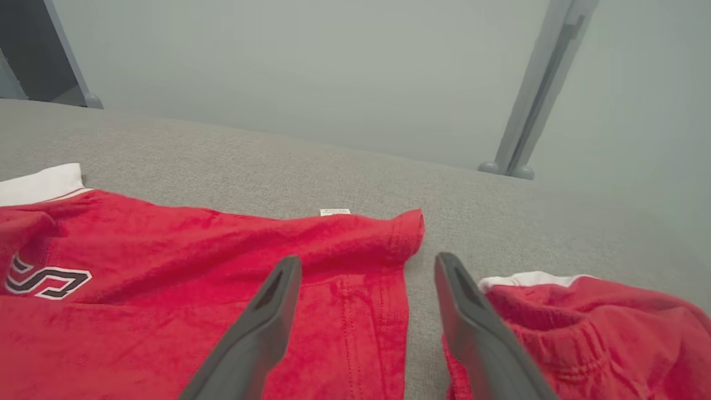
how far is the surface at (446, 73) from the surface at (694, 386) in real life
Tell me briefly.

571 millimeters

Which is farther out, the surface at (694, 386) or the surface at (690, 210)? Answer in a sentence.

The surface at (690, 210), it's more distant.

Estimate the distance between the camera and the surface at (446, 73). Answer in a sentence.

I'd estimate 621 millimeters.

Is it the case that the surface at (150, 144) is closer to the camera than the surface at (605, 126)?

yes

Camera-to-surface at (71, 113) range? Answer in a sentence.

It's roughly 453 millimeters from the lens.

Give me the depth of the surface at (707, 193). Answer in a sentence.

The depth is 616 millimeters.

Please determine how far apart the surface at (150, 144) and the surface at (605, 126) are. Tell me briefly.

About 721 millimeters, straight-line.

